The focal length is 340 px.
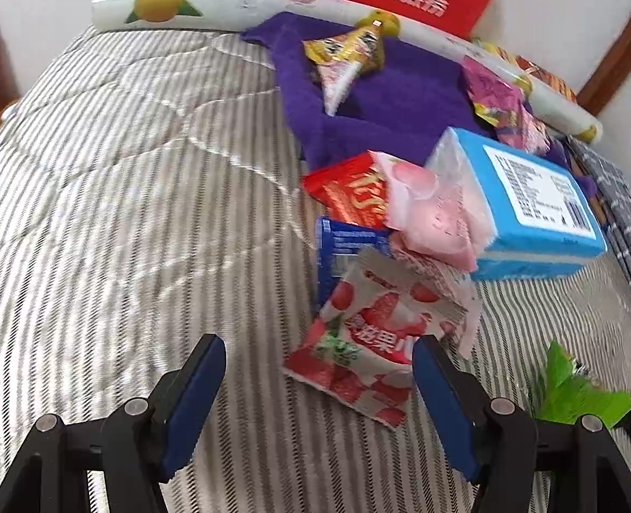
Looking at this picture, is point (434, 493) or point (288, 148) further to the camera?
point (288, 148)

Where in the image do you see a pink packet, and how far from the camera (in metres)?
[434,213], 0.158 metres

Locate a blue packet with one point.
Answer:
[347, 251]

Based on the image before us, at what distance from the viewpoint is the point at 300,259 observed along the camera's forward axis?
183 mm

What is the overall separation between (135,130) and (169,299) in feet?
0.44

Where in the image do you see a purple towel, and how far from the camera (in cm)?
[378, 93], 29.8 cm

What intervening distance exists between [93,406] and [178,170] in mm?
145

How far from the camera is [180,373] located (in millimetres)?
88

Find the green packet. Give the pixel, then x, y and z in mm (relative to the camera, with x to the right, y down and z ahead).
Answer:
(575, 393), at (151, 80, 138)

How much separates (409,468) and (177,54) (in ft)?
1.23

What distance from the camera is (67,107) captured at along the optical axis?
0.19 m

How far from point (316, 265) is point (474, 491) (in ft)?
0.53

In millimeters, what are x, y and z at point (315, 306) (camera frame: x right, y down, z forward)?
(0, 26, 170)

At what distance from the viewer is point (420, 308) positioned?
155 millimetres

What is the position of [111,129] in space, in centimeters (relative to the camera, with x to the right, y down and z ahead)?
(-14.7, -9.0, 19.4)

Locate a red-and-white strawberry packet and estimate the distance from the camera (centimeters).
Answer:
[368, 337], 14.7 centimeters

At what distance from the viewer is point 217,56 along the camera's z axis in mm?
272

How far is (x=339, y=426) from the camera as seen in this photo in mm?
141

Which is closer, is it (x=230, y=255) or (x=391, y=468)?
(x=391, y=468)

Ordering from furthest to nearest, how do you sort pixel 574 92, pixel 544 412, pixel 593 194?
pixel 574 92, pixel 593 194, pixel 544 412

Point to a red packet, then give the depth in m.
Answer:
[352,194], 0.187 m

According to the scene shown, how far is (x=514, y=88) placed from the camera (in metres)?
0.31

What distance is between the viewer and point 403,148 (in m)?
0.21
